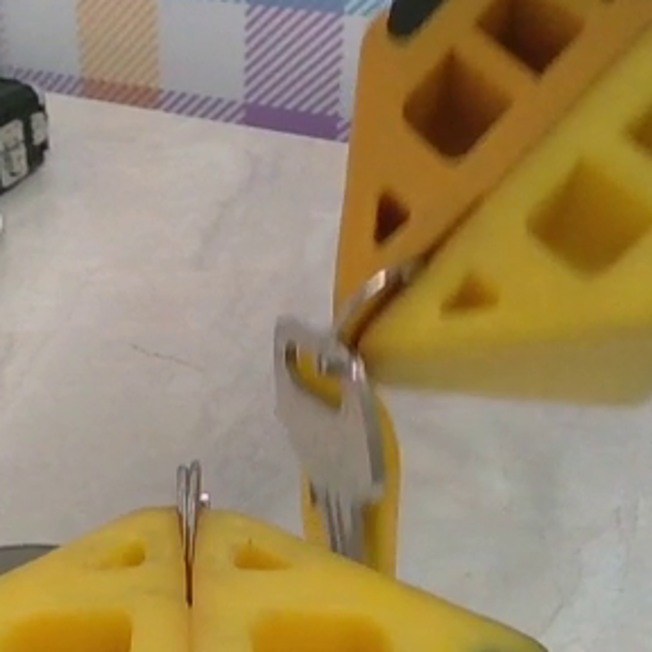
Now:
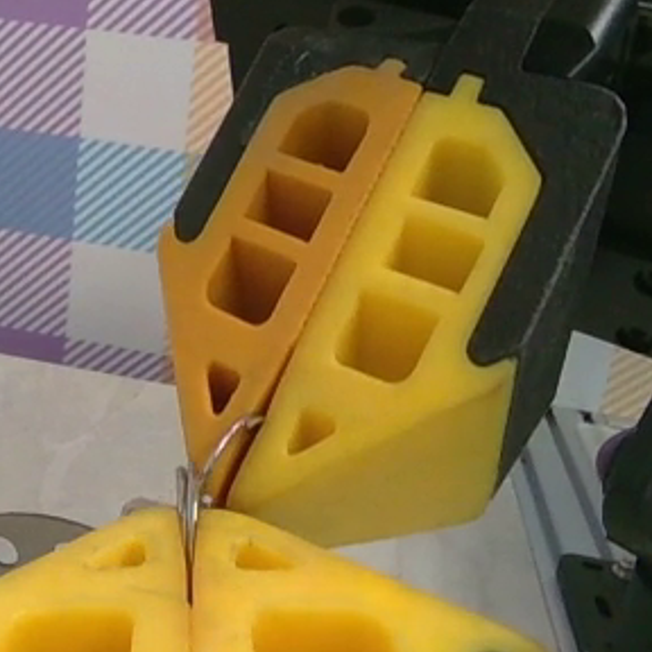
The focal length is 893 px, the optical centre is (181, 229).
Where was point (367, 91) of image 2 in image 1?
moved
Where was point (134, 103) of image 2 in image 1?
out of view
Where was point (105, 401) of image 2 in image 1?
hidden
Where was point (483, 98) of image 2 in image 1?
moved
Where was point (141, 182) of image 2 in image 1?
out of view
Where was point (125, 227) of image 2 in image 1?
out of view
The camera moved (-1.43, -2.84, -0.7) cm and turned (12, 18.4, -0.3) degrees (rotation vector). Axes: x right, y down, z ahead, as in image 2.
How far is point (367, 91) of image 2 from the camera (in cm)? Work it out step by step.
In image 1: it moved, so can't triangulate
Estimated depth ≈ 12.3 cm
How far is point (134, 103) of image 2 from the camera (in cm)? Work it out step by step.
In image 1: out of view, so can't triangulate
Estimated depth ≈ 71.2 cm
